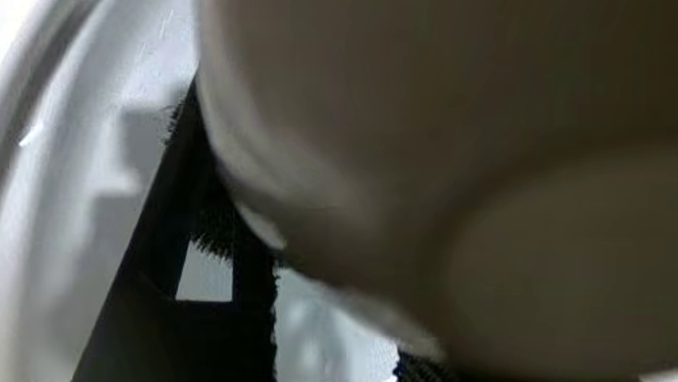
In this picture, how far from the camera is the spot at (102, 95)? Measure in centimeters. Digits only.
34.8

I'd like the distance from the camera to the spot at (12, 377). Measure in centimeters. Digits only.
33.3

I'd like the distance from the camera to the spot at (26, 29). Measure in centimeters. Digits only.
25.6

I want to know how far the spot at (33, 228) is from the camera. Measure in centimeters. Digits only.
33.4

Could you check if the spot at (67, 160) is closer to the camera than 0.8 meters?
Yes

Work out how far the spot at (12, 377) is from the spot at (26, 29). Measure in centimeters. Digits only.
15.0

